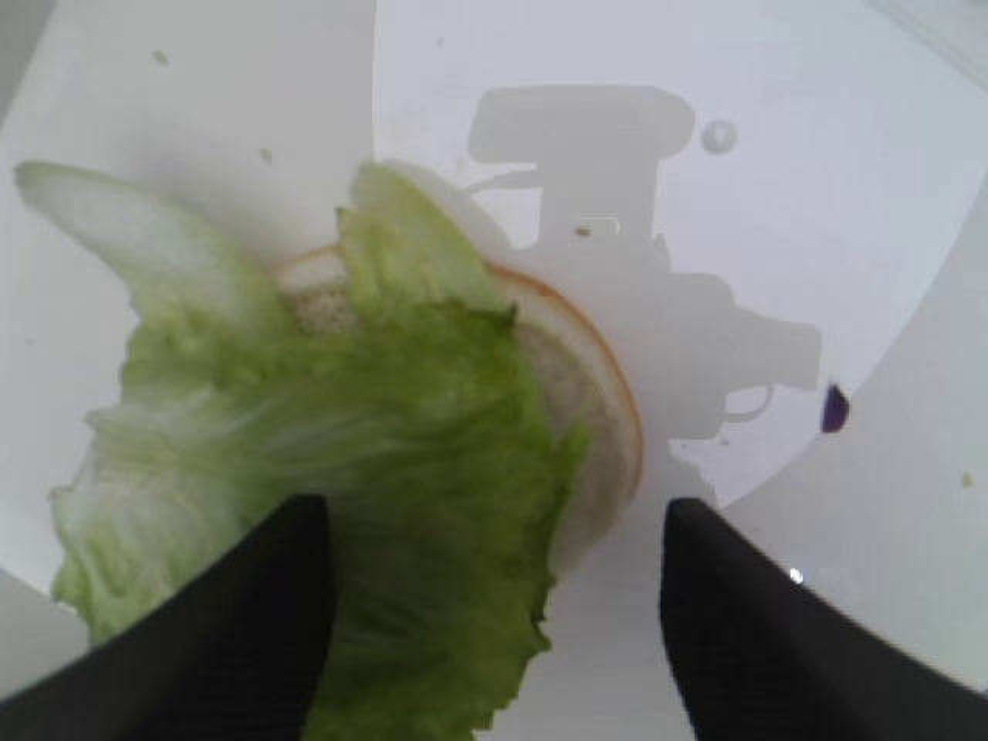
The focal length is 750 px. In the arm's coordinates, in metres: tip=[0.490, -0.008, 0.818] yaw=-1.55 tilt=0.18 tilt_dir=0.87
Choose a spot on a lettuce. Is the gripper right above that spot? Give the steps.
Lettuce: pixel (406, 417)
Spot straight below the gripper: (503, 527)
Gap right in the picture ≈ -0.016 m
Gap up in the picture ≈ 0.019 m
Picture right, in the arm's axes = (cos(yaw), sin(yaw)) = (cos(-1.55), sin(-1.55)) = (0.021, -1.000)
Picture up, in the arm's axes = (-sin(yaw), cos(yaw)) = (1.000, 0.021)
Move = gap right × picture right + gap up × picture up = -0.016 × (0.021, -1.000) + 0.019 × (1.000, 0.021) = (0.019, 0.016) m
Target = tip + move = (0.490, -0.008) + (0.019, 0.016) = (0.509, 0.008) m
Length of the move = √(0.019² + 0.016²) = 0.025 m
Lined up (within 0.02 m)? 0.025 ≥ 0.02, so no
